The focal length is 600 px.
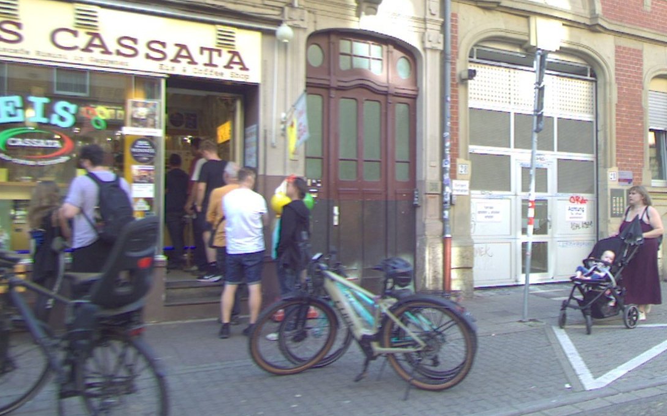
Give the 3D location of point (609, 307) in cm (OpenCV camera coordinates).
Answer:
(323, 112, 676)

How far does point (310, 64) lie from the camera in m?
8.17

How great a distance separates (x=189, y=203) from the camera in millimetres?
8543

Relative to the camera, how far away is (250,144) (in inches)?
314

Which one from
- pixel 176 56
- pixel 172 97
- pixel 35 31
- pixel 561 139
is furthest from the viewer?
pixel 172 97

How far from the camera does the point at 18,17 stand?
6.76m

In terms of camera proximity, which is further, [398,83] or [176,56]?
[398,83]

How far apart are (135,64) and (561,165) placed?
7.52 m

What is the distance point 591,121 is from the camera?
405 inches

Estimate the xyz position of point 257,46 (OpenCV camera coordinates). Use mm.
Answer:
(-926, -1938, 7713)

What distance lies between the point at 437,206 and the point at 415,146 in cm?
90

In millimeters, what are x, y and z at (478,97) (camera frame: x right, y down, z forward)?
(2299, -1694, 9353)

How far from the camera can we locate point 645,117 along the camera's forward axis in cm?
1083

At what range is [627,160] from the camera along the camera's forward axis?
10.4 meters

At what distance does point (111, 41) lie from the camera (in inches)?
277

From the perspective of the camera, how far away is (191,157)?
27.8 feet

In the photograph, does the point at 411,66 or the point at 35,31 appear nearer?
the point at 35,31

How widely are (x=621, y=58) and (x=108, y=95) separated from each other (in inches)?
374

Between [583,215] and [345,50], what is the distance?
5173mm

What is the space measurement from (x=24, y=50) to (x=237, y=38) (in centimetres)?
223

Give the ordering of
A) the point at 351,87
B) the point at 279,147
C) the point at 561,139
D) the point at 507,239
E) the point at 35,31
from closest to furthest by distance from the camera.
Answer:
1. the point at 35,31
2. the point at 279,147
3. the point at 351,87
4. the point at 507,239
5. the point at 561,139

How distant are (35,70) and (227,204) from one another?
117 inches
